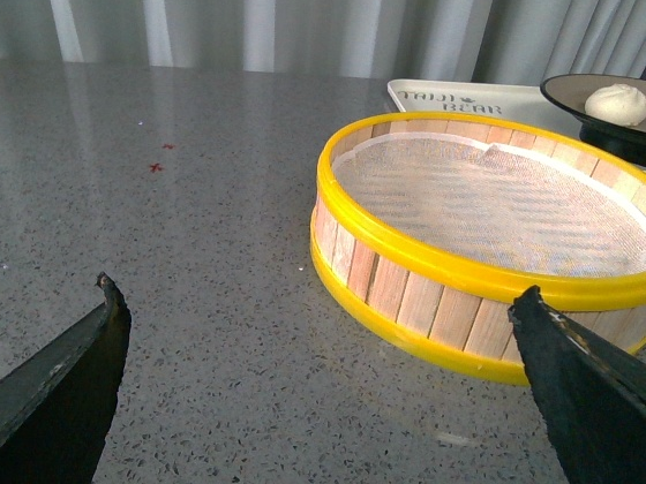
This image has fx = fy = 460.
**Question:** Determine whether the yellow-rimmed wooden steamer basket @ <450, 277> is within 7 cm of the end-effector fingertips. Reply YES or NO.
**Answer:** NO

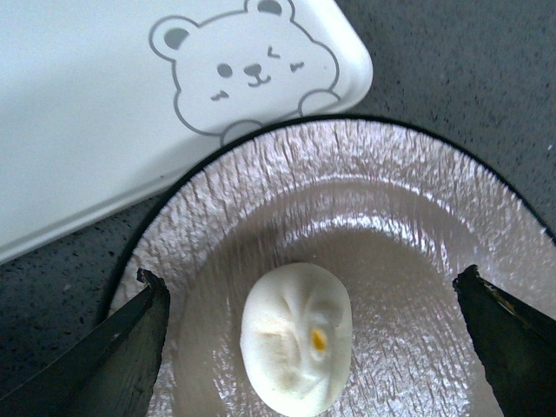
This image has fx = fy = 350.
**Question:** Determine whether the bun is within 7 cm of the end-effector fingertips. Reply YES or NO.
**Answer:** YES

